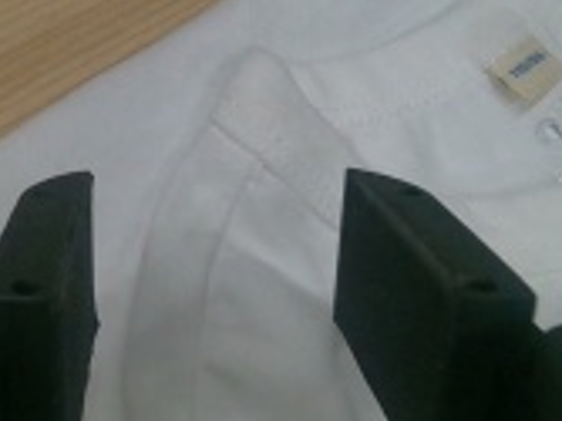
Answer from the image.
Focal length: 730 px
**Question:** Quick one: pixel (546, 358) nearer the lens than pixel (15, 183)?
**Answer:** yes

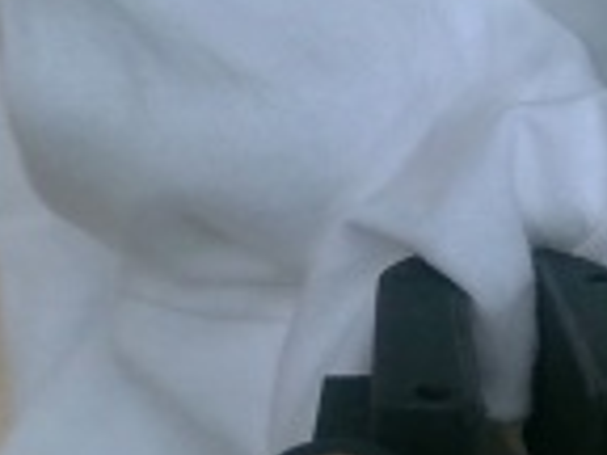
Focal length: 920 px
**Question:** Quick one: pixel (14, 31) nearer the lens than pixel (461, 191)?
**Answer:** no

